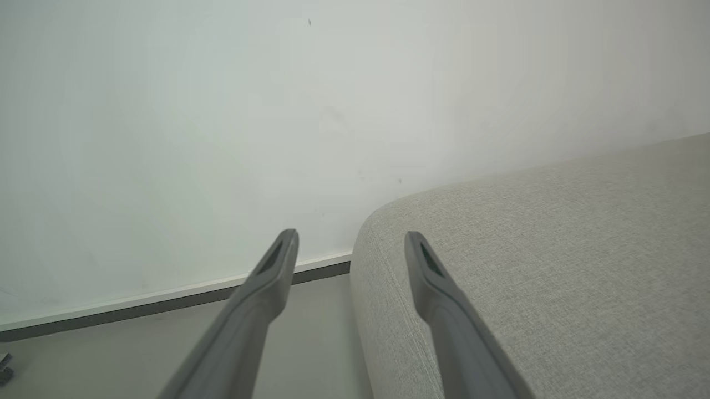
**Question:** What's the range from the camera to point x=212, y=151?
**Answer:** About 21.6 inches.

**Question:** What depth does the camera see point x=244, y=348 at?
**Answer:** I'd say 2.6 inches.

**Question:** At which pixel can you see a pale wall, and how far away, in inches?
**Answer:** x=221, y=111, 20.2 inches

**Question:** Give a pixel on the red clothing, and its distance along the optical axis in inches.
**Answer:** The camera can't see the red clothing from here.

